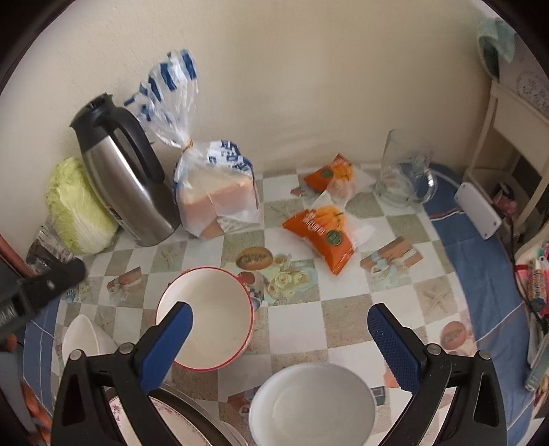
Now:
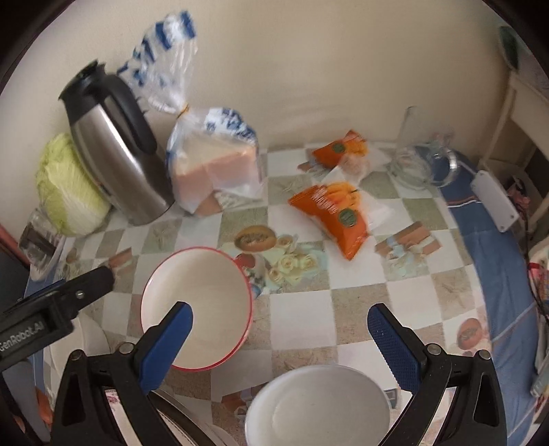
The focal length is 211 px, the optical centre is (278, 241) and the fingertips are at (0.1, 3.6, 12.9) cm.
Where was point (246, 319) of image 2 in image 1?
[248, 327]
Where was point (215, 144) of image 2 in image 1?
[217, 176]
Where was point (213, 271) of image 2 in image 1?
[219, 288]
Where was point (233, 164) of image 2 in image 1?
[233, 193]
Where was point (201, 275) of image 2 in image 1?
[208, 291]
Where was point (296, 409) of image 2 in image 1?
[293, 403]
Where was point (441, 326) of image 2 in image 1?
[424, 329]
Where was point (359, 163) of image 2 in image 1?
[345, 187]
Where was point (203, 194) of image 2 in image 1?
[207, 220]
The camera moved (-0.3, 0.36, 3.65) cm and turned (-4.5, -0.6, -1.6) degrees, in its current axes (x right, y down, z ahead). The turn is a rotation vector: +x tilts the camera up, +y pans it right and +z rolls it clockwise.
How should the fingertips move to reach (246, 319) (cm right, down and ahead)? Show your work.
In image 1: (248, 327)
Lens distortion: too large to triangulate
Estimated depth ≈ 15.5 cm
Right of the camera ≈ -2.5 cm
Down from the camera ≈ 6.1 cm
From the fingertips = (right, down, depth) - fingertips = (-2.5, 6.1, 15.5) - (0.1, 3.6, 12.9) = (-2.6, 2.5, 2.6) cm
Between the fingers? no
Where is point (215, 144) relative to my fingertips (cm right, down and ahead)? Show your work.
In image 1: (217, 176)
Lens distortion: too large to triangulate
Estimated depth ≈ 21.1 cm
Right of the camera ≈ -7.1 cm
Down from the camera ≈ -10.8 cm
From the fingertips = (right, down, depth) - fingertips = (-7.1, -10.8, 21.1) - (0.1, 3.6, 12.9) = (-7.2, -14.4, 8.2) cm
Between the fingers? no
